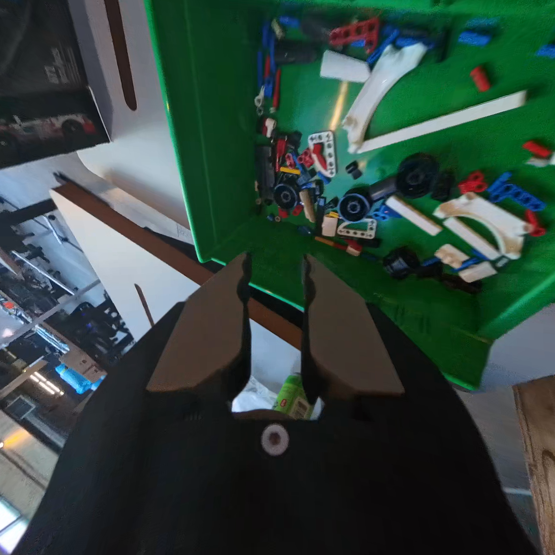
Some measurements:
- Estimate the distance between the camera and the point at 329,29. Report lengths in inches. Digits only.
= 6.5
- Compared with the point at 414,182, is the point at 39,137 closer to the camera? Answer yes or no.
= no
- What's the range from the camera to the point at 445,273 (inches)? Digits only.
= 9.4
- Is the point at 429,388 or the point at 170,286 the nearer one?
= point at 429,388
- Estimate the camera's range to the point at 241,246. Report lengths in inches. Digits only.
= 10.7
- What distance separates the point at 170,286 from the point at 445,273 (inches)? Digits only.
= 16.0
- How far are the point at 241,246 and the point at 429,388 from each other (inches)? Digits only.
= 9.2
